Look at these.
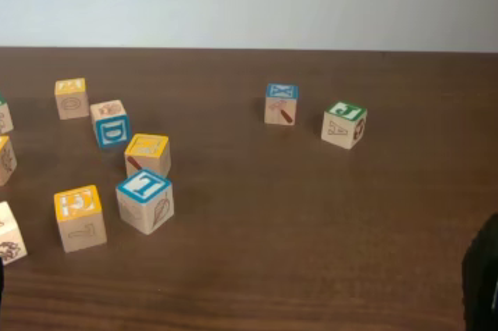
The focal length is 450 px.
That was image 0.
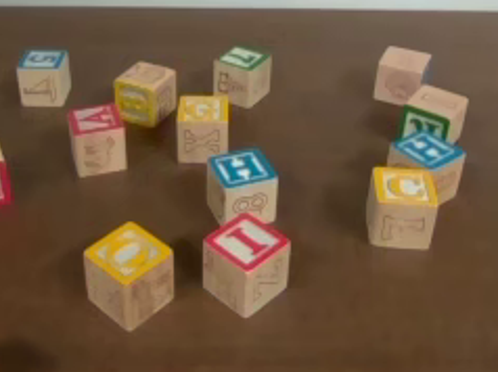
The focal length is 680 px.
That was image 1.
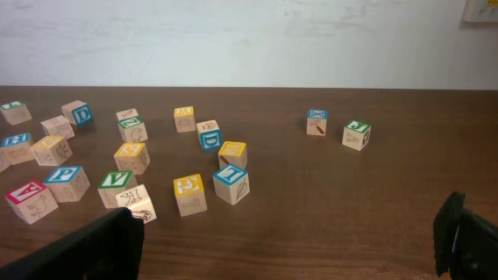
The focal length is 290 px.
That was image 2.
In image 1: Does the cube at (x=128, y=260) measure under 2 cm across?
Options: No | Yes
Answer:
No
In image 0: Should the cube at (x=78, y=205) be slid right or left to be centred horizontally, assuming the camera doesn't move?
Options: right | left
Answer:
right
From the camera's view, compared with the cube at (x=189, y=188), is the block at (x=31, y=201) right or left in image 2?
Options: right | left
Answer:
left
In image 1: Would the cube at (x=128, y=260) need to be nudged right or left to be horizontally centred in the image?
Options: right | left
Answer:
right
